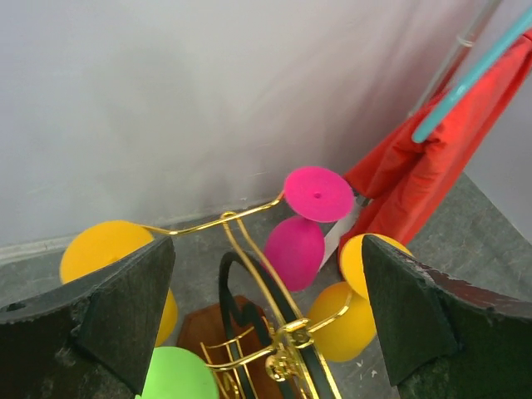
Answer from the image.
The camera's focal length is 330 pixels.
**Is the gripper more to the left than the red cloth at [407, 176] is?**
yes

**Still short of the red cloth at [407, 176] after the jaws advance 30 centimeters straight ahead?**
no

